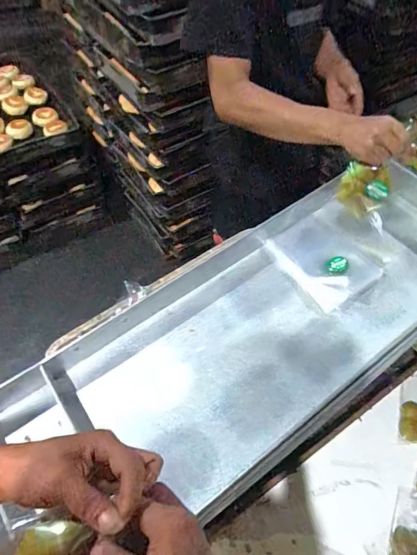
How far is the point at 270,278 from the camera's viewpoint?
0.819 meters

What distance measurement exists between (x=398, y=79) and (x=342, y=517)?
1.570 metres

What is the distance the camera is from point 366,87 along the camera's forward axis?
1581mm

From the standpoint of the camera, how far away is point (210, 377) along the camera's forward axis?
2.339ft

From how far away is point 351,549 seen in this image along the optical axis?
36.65 inches

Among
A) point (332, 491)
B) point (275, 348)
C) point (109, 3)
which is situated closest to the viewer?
point (275, 348)

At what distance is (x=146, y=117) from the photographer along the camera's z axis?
4.490 ft

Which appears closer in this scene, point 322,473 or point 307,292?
point 307,292

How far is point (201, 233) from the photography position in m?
1.753

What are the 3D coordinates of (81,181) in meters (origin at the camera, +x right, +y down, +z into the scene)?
(-0.582, -0.443, 1.916)

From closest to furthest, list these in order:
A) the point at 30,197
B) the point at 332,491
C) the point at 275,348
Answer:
the point at 275,348, the point at 332,491, the point at 30,197

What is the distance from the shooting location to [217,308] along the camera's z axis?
799 mm

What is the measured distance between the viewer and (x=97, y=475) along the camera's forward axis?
0.316 metres

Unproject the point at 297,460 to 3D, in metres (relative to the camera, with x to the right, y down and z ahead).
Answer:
(0.240, 0.494, 1.054)

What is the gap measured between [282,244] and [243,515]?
2.265 ft

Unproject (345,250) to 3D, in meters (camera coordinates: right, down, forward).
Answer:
(0.287, -0.056, 0.829)

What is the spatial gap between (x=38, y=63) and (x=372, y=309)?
2.272 m

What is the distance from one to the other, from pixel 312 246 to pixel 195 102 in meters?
0.720

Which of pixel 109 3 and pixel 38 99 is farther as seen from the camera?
pixel 38 99

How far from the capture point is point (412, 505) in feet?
3.233

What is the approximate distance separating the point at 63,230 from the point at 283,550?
1.651 meters

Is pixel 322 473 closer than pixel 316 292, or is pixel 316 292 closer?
pixel 316 292

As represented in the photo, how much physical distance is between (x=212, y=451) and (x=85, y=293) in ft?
5.348
